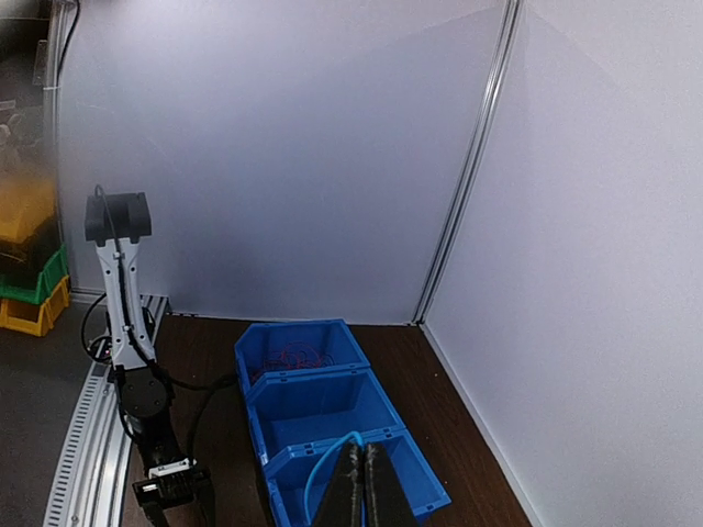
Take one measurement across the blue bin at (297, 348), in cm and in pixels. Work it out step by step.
Physical size ≈ 24.5 cm
Opposite edges: (236, 364), (352, 335)
Size in pixels = √((352 − 236)² + (364 − 335)²) = 120 px
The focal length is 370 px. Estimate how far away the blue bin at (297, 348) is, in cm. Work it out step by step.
Distance = focal length × physical size / size in pixels = 370 × 24.5 / 120 = 75.5 cm
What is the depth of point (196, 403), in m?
0.641
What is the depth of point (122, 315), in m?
0.413
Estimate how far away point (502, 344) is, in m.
0.762
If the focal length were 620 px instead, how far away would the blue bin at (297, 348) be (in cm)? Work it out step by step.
Distance = focal length × physical size / size in pixels = 620 × 24.5 / 120 = 126.6 cm
